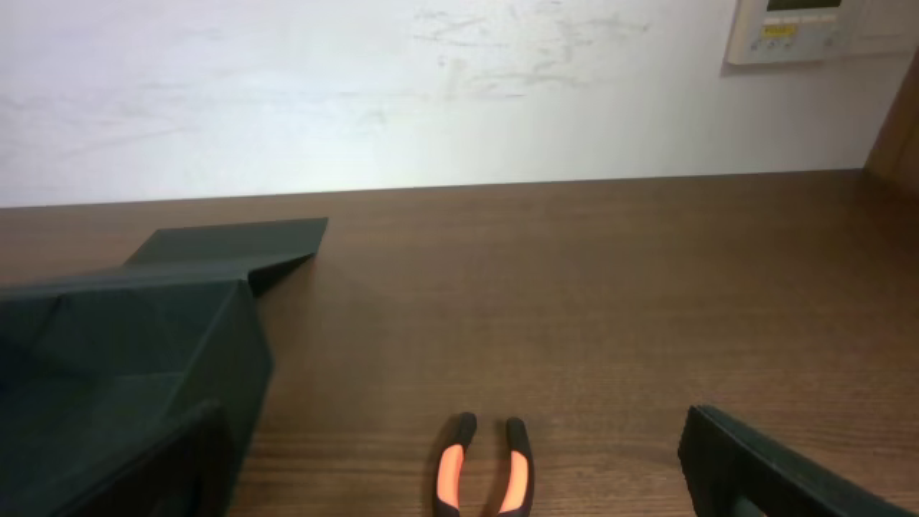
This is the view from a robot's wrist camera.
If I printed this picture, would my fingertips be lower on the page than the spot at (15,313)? Yes
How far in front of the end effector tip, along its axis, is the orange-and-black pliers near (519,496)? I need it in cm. 9.4 cm
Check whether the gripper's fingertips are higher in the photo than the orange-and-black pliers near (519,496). Yes
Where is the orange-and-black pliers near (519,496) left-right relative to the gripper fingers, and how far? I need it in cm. Right by 3.2 cm
